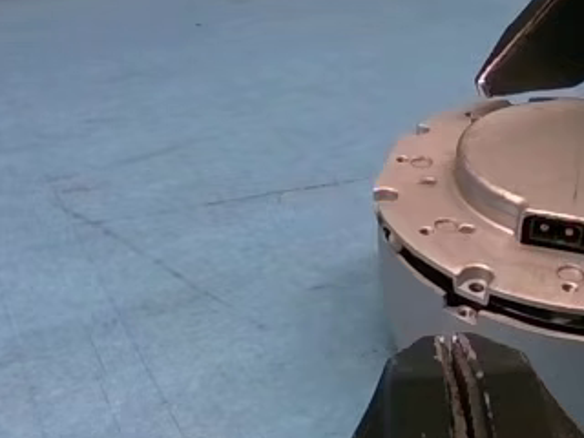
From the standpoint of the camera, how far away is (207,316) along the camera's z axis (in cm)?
18.5

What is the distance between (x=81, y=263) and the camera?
20.6cm

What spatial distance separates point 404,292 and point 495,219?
0.023 meters

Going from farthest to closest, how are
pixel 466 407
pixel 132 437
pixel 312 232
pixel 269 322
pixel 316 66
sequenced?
pixel 316 66 → pixel 312 232 → pixel 269 322 → pixel 132 437 → pixel 466 407

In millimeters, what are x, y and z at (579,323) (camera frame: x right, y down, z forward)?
(49, 18, 119)

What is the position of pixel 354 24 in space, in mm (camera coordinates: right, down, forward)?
(32, -97, 366)

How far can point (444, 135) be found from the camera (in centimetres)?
16.4

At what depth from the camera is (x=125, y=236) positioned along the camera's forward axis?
0.710 feet

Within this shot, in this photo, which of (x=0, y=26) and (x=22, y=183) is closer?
(x=22, y=183)

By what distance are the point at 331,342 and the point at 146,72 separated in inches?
7.18

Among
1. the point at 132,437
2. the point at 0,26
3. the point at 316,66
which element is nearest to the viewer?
the point at 132,437

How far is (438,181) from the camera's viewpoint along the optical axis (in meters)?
0.152

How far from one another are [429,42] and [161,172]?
16.0 centimetres

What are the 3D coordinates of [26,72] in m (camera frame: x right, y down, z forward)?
(-0.110, -0.061, 0.320)

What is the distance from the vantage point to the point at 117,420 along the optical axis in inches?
6.19

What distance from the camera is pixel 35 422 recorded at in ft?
0.519

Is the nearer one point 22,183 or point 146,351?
point 146,351

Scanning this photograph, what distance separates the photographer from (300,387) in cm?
16.3

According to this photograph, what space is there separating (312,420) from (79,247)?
0.308ft

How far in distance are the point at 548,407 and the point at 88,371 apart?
0.405 ft

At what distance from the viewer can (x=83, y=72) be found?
318 mm

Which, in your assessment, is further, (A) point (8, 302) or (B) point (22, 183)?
(B) point (22, 183)

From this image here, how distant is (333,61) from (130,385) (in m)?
0.198
